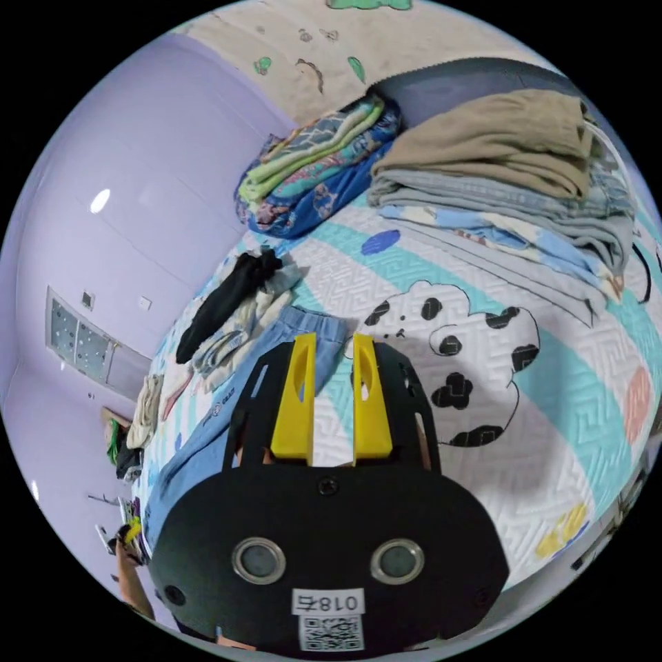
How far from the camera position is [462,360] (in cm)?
15.6

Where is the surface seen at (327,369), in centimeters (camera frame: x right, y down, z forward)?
(-0.8, 3.9, 24.2)

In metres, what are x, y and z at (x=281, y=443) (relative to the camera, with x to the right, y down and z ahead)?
(-0.018, 0.037, 0.061)

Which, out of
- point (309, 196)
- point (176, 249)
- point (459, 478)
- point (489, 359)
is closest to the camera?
point (459, 478)

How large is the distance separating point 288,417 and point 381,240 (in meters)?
0.321

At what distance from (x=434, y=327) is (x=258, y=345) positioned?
0.917ft

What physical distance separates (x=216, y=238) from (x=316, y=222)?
1.051m

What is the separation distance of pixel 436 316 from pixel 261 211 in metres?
0.469

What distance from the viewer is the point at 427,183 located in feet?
0.635

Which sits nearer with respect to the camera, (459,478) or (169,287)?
(459,478)

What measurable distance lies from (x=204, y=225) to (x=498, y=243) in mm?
1493

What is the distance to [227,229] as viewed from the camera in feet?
3.592

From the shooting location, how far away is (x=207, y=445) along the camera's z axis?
0.282m

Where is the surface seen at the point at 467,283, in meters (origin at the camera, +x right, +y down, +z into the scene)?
(0.153, -0.063, 0.188)

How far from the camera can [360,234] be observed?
34.7 cm

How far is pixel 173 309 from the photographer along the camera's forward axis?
1224mm

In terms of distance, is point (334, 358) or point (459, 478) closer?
point (459, 478)

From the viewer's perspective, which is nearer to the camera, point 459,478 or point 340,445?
point 459,478

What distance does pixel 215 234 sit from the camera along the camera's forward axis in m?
1.074

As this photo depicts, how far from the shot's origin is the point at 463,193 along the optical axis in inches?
6.09

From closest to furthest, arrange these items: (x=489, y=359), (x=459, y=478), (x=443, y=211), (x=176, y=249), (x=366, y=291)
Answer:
(x=459, y=478) < (x=489, y=359) < (x=443, y=211) < (x=366, y=291) < (x=176, y=249)

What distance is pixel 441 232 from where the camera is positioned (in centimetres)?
21.1

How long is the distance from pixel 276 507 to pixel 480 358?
18.3 cm
